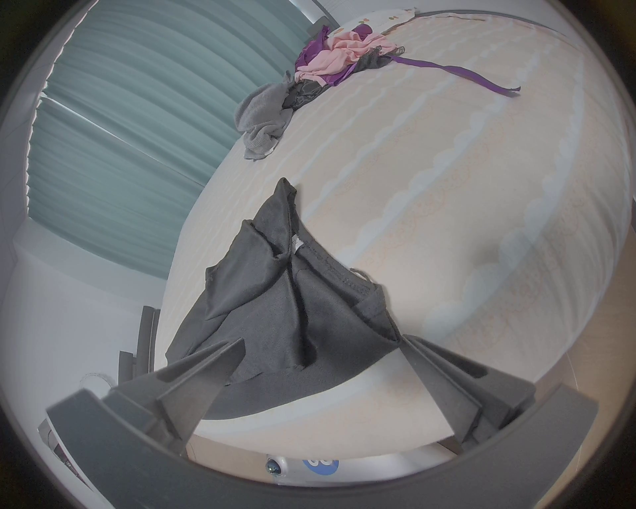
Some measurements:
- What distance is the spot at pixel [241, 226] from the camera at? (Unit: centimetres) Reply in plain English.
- In this image, the depth of the spot at pixel [241, 226] is roughly 22.9 cm.
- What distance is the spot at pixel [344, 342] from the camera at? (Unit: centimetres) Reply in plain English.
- In this image, the depth of the spot at pixel [344, 342] is roughly 10.3 cm.
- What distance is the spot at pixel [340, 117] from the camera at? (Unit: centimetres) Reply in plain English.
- In this image, the depth of the spot at pixel [340, 117] is roughly 22.0 cm.
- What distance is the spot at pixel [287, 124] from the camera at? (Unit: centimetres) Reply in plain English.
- In this image, the depth of the spot at pixel [287, 124] is roughly 36.8 cm.
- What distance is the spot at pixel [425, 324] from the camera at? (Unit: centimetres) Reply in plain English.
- In this image, the depth of the spot at pixel [425, 324] is roughly 8.3 cm.
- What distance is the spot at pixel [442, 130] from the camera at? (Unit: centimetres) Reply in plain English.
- In this image, the depth of the spot at pixel [442, 130] is roughly 11.0 cm.
